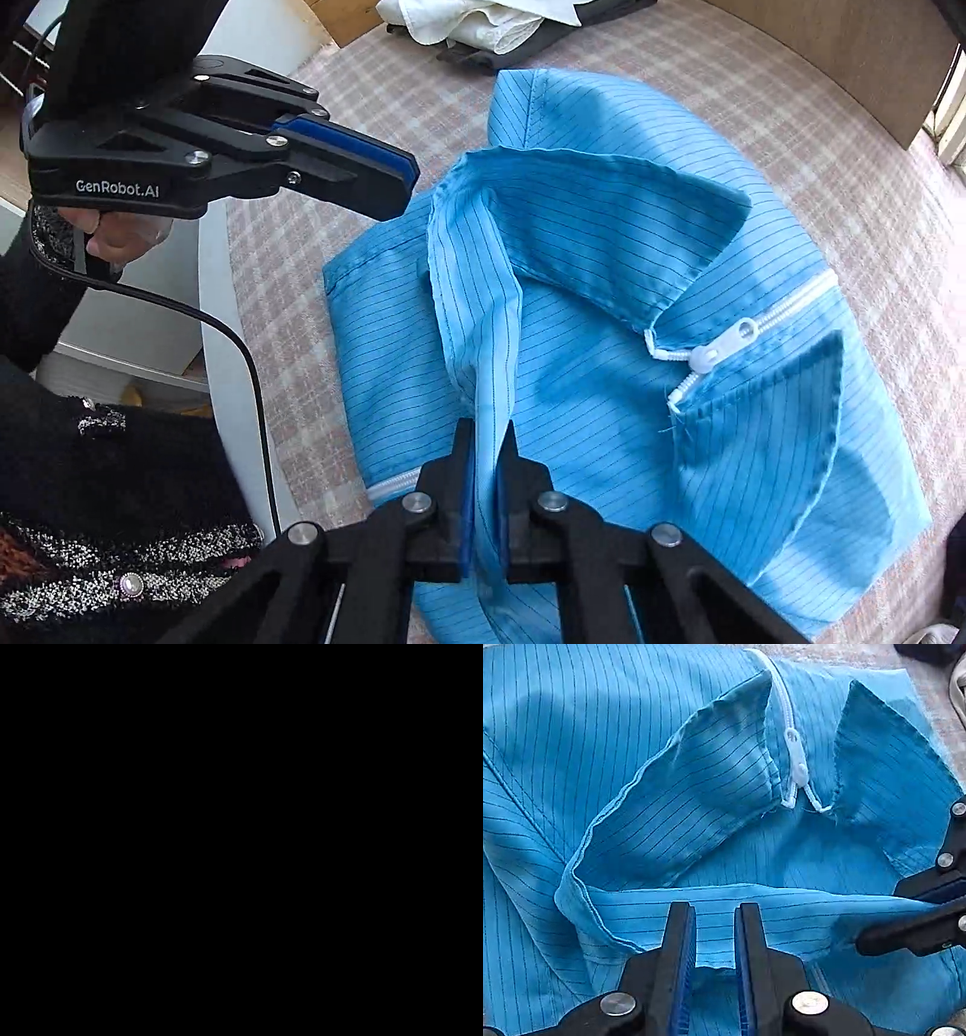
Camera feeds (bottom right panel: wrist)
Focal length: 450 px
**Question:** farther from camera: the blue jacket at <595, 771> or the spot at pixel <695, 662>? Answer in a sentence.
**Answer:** As for the blue jacket at <595, 771> and the spot at pixel <695, 662>, the farther away is the spot at pixel <695, 662>.

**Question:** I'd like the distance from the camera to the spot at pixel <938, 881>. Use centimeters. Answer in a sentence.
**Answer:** The estimated depth of the spot at pixel <938, 881> from the camera is 17.3 cm.

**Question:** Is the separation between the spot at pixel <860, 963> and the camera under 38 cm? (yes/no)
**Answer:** yes

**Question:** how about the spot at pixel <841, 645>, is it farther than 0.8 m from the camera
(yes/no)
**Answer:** no

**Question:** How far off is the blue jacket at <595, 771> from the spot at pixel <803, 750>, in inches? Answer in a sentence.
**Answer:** In the real scene, the spot at pixel <803, 750> and the blue jacket at <595, 771> are separated by 4.5 in, point to point.

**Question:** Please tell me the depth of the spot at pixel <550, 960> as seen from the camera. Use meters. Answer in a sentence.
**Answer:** Looking through the camera, the spot at pixel <550, 960> is about 0.170 m away.

